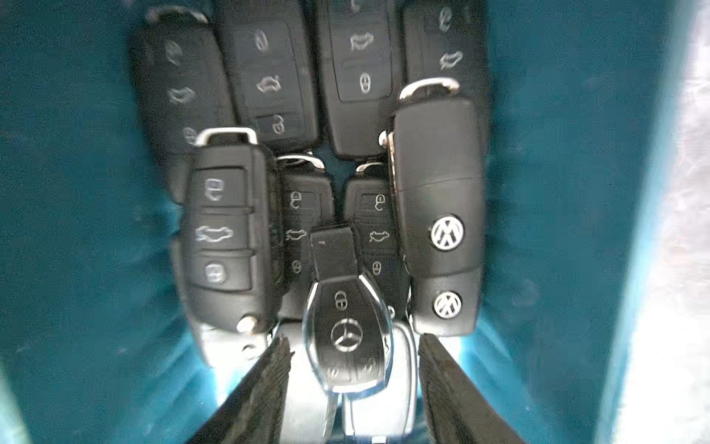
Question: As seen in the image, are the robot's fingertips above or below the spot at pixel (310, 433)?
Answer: above

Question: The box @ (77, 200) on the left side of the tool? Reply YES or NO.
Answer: YES

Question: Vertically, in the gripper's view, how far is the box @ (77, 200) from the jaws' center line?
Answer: up 5.6 cm

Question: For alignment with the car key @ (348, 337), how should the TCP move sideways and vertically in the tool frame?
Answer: left 0.2 cm, then up 0.8 cm

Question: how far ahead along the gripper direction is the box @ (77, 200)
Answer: 0.8 cm

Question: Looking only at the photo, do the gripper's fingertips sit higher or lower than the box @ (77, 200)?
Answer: lower

